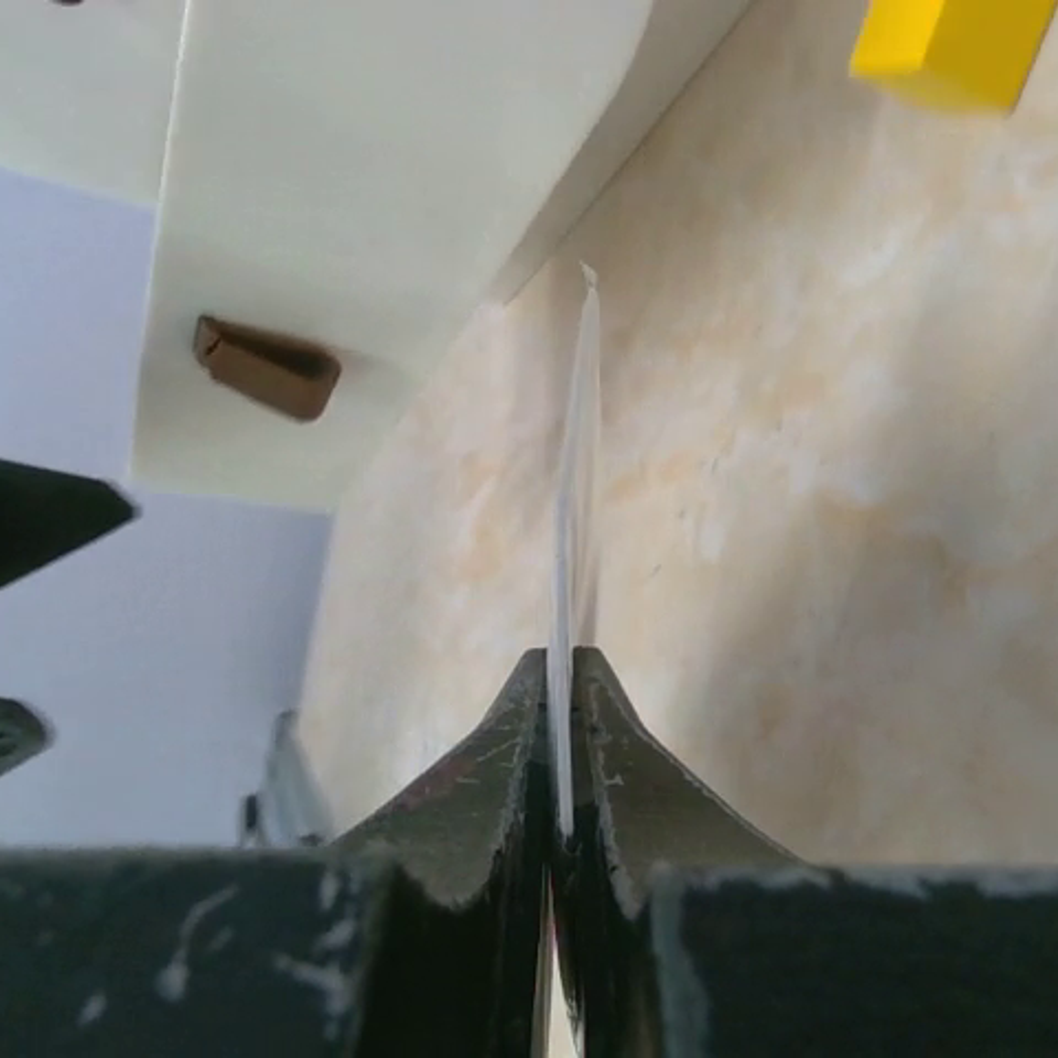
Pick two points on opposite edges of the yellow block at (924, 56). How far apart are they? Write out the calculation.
Real span: about 3.5 cm
Opposite edges: (851, 56), (1037, 56)
Span in pixels = 1037 - 851 = 186 px
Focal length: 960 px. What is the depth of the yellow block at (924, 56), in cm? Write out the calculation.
Depth = focal length * real span / span in pixels = 960 * 3.5 / 186 = 18.1 cm
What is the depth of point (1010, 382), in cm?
17.8
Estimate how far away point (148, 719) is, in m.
0.777
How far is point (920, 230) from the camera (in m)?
0.206
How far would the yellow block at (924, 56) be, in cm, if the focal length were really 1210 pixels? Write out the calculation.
Depth = focal length * real span / span in pixels = 1210 * 3.5 / 186 = 22.8 cm
